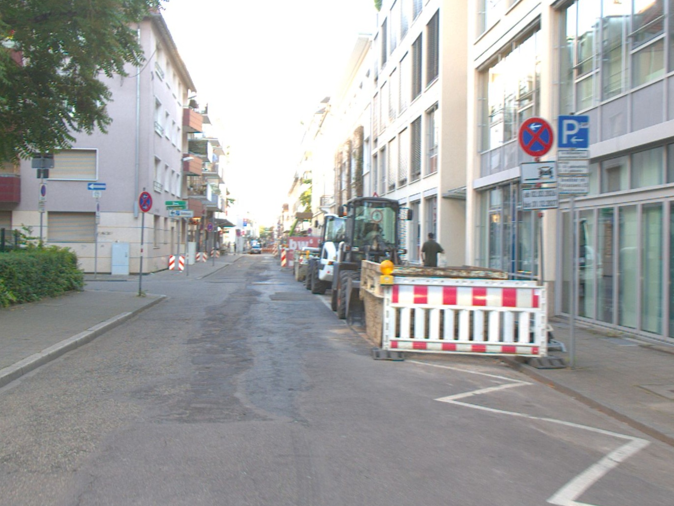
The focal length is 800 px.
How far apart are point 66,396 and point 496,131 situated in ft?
53.7

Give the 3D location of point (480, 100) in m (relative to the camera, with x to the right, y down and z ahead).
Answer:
(4.20, -4.26, 23.40)

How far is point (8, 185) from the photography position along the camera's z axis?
3553 centimetres

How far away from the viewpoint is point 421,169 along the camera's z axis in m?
31.4

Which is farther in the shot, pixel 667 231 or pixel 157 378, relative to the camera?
pixel 667 231

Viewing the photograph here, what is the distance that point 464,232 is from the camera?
27.9 meters

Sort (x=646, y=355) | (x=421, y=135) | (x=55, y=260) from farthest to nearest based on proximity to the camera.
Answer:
(x=421, y=135) → (x=55, y=260) → (x=646, y=355)

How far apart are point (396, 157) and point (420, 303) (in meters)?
27.6

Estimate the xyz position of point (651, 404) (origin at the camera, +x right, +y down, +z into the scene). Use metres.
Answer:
(3.07, 1.41, 7.88)

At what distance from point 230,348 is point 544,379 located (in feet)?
14.5

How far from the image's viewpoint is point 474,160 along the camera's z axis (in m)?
23.5

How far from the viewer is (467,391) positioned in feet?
27.1

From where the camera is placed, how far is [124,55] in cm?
1979

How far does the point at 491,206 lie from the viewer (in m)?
22.5

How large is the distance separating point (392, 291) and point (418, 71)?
23631 millimetres

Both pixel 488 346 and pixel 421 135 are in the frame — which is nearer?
pixel 488 346

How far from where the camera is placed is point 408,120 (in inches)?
1355

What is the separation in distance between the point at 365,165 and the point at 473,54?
88.2 feet

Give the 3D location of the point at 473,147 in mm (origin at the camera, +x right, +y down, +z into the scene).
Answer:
(4034, -2972, 23533)

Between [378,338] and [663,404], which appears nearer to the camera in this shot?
[663,404]

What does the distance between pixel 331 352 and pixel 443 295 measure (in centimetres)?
171

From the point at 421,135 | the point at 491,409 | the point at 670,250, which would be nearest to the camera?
the point at 491,409

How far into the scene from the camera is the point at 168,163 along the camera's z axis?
43.8m
